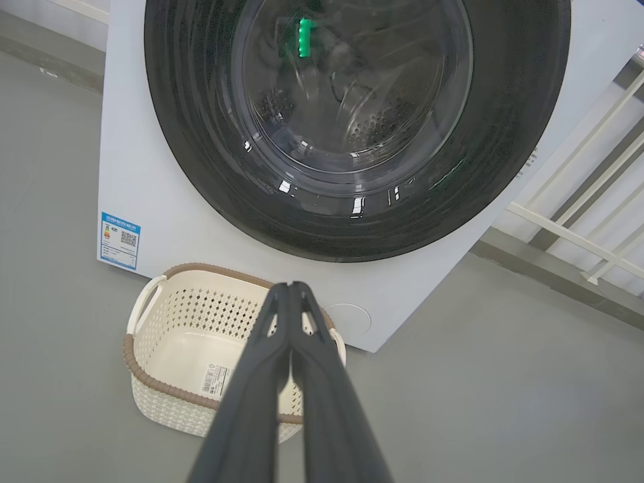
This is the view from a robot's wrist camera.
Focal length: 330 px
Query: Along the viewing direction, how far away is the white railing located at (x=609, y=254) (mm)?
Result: 1397 millimeters
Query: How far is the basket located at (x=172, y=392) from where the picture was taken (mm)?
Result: 328 millimeters
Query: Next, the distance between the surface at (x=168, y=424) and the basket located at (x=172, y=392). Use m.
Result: 0.096 meters
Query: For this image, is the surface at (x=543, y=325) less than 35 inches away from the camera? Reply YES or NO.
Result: NO
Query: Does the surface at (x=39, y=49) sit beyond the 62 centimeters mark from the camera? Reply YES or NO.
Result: YES
